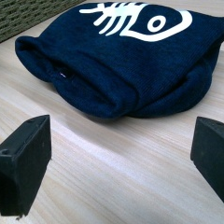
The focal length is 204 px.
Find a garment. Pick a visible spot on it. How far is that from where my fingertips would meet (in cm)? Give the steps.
Where the fingertips would meet: pixel (117, 123), depth: about 11.2 cm
Garment: pixel (128, 56), depth: about 19.0 cm
Forward = object depth - fingertip depth = 19.0 - 11.2 = 7.8 cm
Right of the fingertips: about 1.6 cm
Down from the fingertips: about -5.8 cm
Total distance = sqrt(forward^2 + right^2 + down^2) = sqrt(7.8^2 + 1.6^2 + (-5.8)^2) = 9.9 cm
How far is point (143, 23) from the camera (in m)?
0.223
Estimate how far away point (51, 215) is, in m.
0.138
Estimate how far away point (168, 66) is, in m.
0.184
